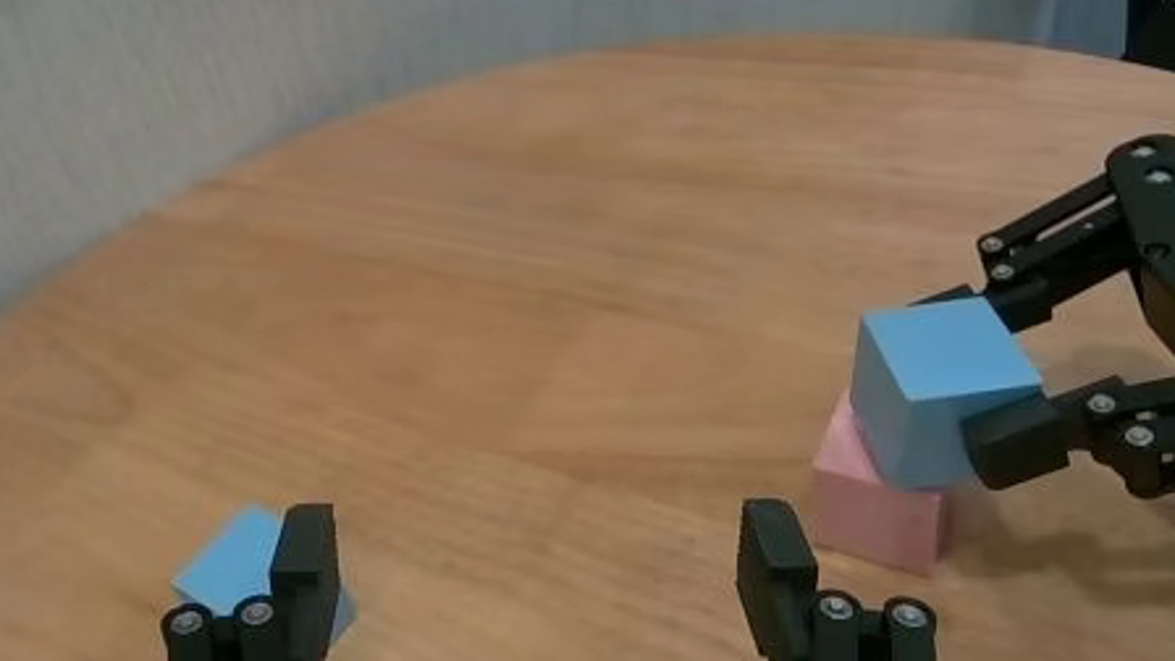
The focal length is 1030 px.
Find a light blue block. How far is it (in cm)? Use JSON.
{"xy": [937, 360], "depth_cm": 23.0}
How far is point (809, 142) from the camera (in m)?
0.432
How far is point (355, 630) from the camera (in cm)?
27.8
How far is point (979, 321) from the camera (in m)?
0.237
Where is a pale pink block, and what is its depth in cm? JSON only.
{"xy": [866, 518], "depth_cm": 25.8}
